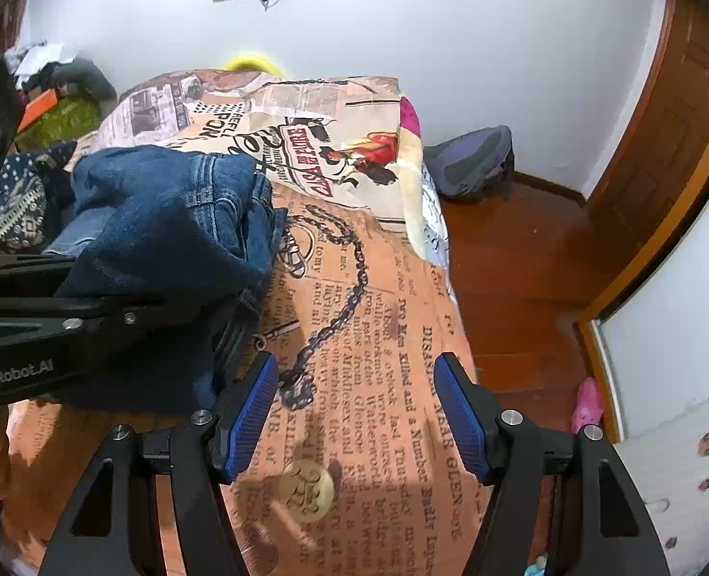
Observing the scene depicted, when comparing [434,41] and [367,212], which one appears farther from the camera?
[434,41]

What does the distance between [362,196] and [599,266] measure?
152.3 centimetres

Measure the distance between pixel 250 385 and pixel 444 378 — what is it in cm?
6.8

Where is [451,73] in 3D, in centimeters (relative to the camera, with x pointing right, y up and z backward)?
(46.0, 101.1, -108.6)

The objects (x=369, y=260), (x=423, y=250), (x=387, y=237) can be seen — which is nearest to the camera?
(x=369, y=260)

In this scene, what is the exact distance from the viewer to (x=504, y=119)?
124.7 centimetres

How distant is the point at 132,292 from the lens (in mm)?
93

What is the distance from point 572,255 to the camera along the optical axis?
1212 mm

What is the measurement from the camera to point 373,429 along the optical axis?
183mm

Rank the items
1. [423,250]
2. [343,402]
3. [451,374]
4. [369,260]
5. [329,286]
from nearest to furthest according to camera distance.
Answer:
[451,374] < [343,402] < [329,286] < [369,260] < [423,250]

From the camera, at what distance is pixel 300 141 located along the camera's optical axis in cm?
51.8

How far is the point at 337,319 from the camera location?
22.9 cm

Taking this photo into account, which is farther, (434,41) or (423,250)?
(434,41)

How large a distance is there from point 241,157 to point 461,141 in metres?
1.282

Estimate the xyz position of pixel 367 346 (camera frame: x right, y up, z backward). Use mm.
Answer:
(10, -44, -225)

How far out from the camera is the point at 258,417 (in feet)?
0.285

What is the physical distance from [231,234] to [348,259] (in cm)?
11.6

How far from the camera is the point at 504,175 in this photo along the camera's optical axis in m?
1.253

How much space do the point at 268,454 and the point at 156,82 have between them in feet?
2.771

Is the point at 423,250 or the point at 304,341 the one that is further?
the point at 423,250

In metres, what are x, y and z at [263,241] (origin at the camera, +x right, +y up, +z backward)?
(-0.060, 0.031, -0.191)

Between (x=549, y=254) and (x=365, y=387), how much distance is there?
1364 millimetres

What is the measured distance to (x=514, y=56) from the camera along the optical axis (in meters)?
0.945
